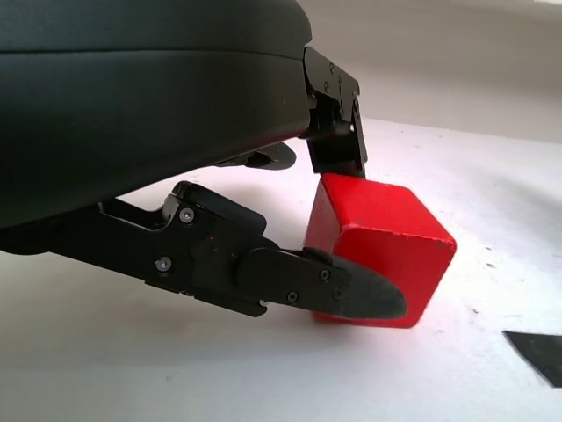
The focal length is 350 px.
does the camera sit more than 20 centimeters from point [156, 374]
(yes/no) No
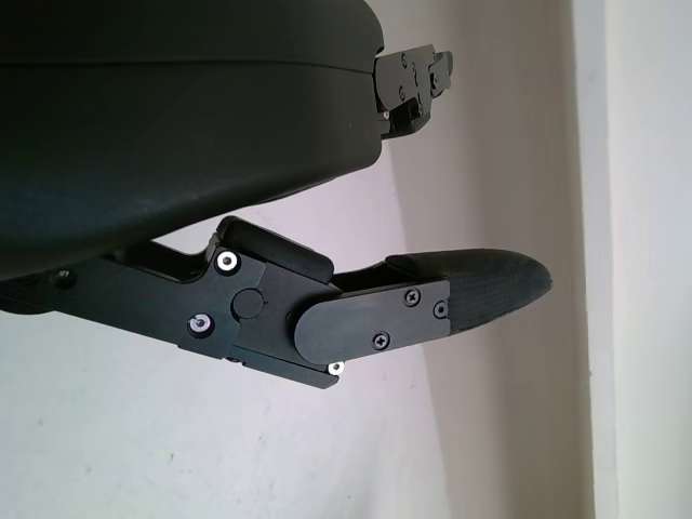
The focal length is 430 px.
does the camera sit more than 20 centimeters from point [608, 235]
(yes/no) Yes
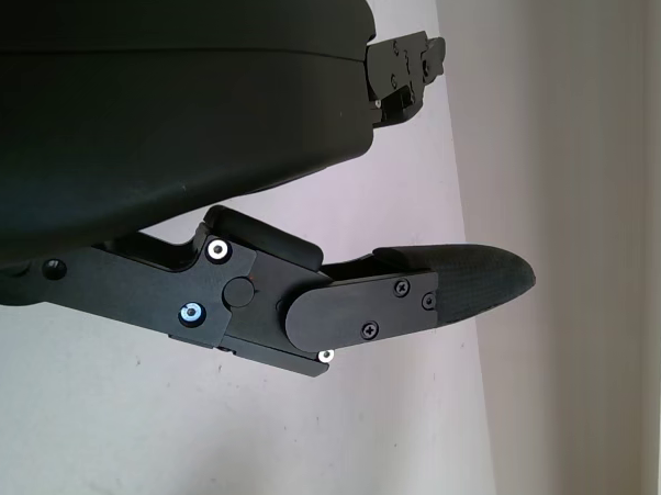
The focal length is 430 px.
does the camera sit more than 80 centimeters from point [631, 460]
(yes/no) No
